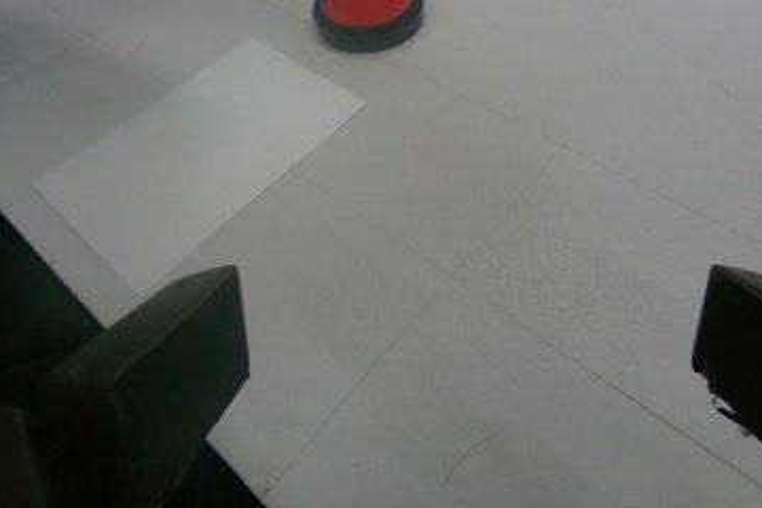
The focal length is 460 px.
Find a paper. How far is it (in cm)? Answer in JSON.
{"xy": [197, 159], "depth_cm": 24.1}
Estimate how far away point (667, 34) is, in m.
0.266
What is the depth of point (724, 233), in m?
0.198
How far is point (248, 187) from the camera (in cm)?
22.9
